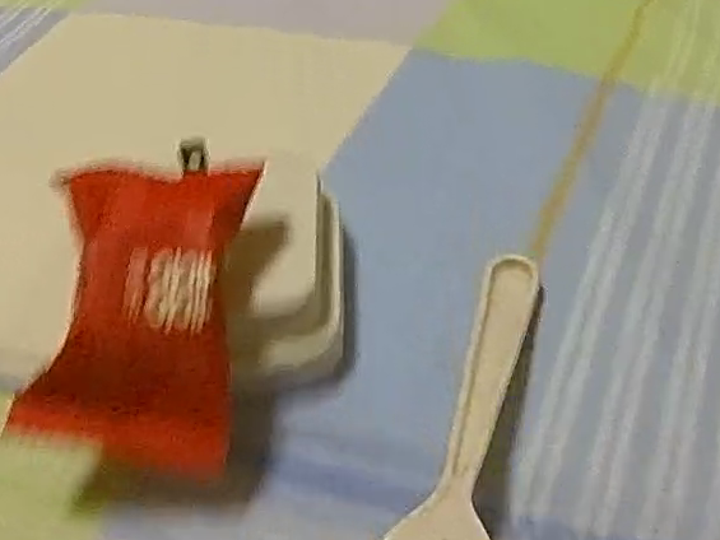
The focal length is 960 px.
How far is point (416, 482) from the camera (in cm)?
21.1
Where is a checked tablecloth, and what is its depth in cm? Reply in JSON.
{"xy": [672, 130], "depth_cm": 29.1}
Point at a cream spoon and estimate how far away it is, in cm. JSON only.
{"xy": [493, 359], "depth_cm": 21.2}
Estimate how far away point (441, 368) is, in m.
0.23
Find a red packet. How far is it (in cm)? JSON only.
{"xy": [149, 321], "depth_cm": 18.5}
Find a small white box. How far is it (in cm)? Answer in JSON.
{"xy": [309, 283], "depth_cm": 21.3}
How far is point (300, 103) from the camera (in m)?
0.30
